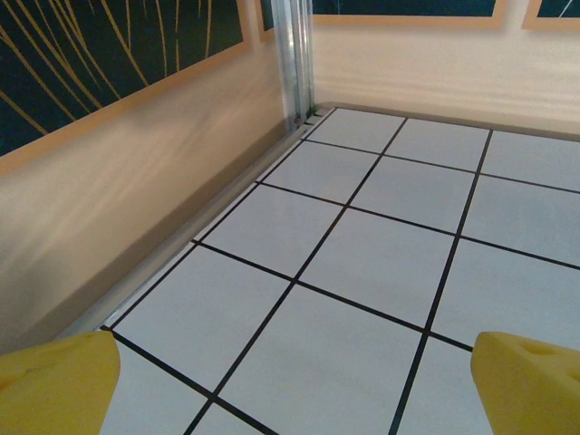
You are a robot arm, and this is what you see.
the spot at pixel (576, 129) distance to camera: 397 millimetres
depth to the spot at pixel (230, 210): 353 millimetres
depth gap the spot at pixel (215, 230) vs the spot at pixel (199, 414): 124 millimetres
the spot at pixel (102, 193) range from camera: 316 millimetres
